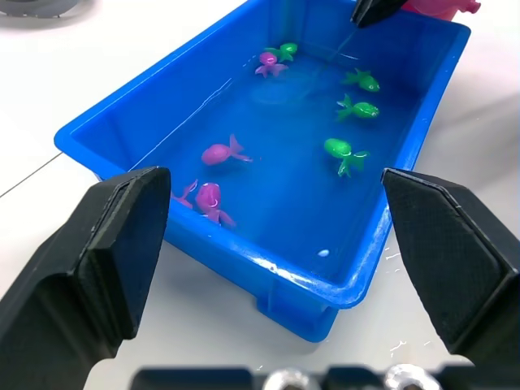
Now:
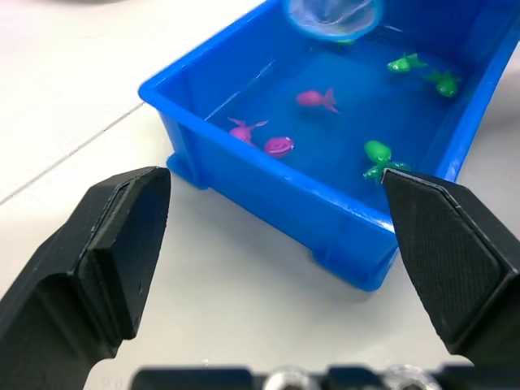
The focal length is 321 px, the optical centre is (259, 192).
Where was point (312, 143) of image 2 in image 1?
[257, 178]
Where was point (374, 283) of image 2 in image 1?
[321, 333]
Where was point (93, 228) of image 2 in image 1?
on the gripper
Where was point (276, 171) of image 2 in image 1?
[199, 227]
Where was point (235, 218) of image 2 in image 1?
[174, 265]
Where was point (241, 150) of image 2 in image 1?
hidden
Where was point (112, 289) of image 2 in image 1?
on the gripper
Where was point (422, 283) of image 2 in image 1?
on the gripper
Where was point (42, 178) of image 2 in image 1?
out of view
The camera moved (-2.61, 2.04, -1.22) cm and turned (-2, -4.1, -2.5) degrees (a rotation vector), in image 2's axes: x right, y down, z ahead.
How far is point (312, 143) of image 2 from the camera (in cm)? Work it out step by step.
Match in image 1: (257, 178)
Lens distortion: small
With the camera's turn undone = (257, 178) rotated by (2, 4.1, 2.5) degrees = (281, 167)
Shift in x = 281 - 312 = -31 px
Pixels from centre = 281 - 259 = 22 px
Depth = (focal length * move right - pixels from centre * move ahead) / shift = (321 * (-2.61) - 22 * (-1.22)) / (-31) = (-837.81 - (-26.84)) / (-31) = -810.97 / (-31) = 26.2 cm
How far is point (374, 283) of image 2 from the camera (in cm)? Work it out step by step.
Match in image 1: (321, 333)
Lens distortion: small
With the camera's turn undone = (321, 333) rotated by (2, 4.1, 2.5) degrees = (338, 325)
Shift in y = 325 - 283 = 42 px
Pixels from centre = 325 - 192 = 133 px
Depth = (focal length * move down - pixels from centre * move ahead) / shift = (321 * 2.04 - 133 * (-1.22)) / 42 = (654.84 - (-162.26)) / 42 = 817.1 / 42 = 19.5 cm
